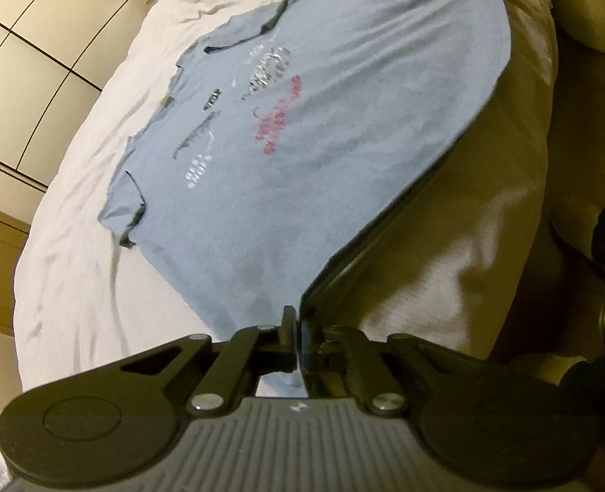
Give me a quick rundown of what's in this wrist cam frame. A blue T-shirt with white, dark and red printing is spread out on a bed with a white cover. The black gripper is at the bottom of the frame, with its fingers at the edge of the shirt. There are pale panels at the upper left and a darker area on the right.
What depth would a depth sensor at the camera report for pixel <174, 157>? Tell me briefly. 34.7 cm from the camera.
How much is the distance from the blue T-shirt at <305, 148> to the bed at <76, 289>? Tell me briefly. It comes to 45.2 cm.
Which object lies further away from the lens, the blue T-shirt at <305, 148> or the bed at <76, 289>? Tell me briefly. Probably the bed.
From the camera's point of view, is pixel <461, 209> more than 26 cm away? Reply YES or NO. NO
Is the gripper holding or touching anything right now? Yes, its fingers appear to be gripping the edge of the blue T-shirt.
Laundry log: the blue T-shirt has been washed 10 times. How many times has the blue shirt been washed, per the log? The log says it has been washed 10 times.
